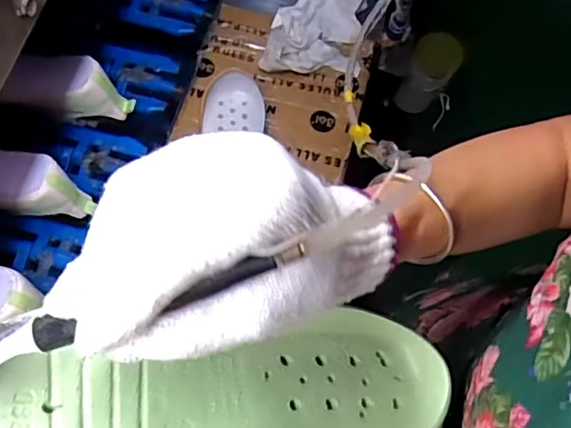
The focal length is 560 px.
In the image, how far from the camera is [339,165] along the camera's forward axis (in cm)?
72.9

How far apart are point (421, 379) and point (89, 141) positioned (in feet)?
1.886

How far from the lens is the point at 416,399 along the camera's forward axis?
32.1cm

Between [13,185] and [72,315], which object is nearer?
[72,315]

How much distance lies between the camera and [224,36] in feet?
2.539

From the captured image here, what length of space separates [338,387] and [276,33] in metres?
0.563

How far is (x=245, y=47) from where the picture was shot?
0.770 meters

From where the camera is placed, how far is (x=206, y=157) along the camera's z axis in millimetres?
229

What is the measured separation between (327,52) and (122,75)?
0.286 m

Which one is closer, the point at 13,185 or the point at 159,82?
the point at 13,185

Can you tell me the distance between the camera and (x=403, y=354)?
33.6 centimetres

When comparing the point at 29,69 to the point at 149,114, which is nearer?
the point at 29,69

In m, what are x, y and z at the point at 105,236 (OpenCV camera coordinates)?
(-0.071, 0.009, 0.218)

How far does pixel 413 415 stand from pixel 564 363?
0.356 feet

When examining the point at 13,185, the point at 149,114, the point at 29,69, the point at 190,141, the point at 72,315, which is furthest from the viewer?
the point at 149,114

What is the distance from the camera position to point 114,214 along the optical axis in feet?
0.722

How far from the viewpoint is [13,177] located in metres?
0.626

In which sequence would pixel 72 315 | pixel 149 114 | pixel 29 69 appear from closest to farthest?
1. pixel 72 315
2. pixel 29 69
3. pixel 149 114

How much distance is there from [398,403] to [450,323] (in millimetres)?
135

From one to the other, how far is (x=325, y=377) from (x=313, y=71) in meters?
0.531

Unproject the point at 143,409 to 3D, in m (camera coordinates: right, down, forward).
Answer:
(-0.068, 0.094, 0.264)

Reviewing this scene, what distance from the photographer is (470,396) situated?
0.313m

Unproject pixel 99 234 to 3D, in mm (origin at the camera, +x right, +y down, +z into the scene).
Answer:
(-74, 8, 218)
